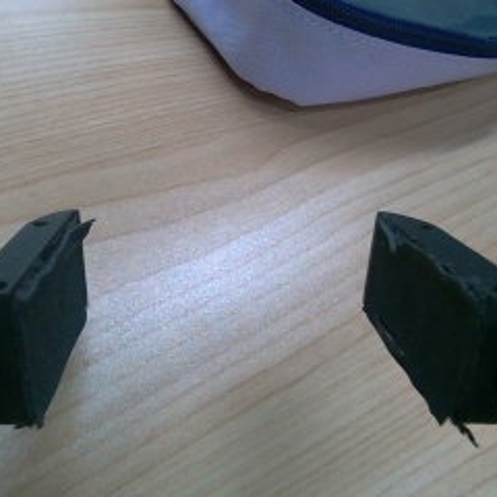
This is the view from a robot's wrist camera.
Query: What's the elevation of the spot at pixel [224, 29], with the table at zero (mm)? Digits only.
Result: 16
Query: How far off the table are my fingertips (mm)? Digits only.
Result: 23
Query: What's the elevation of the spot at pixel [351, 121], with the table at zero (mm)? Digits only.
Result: 0
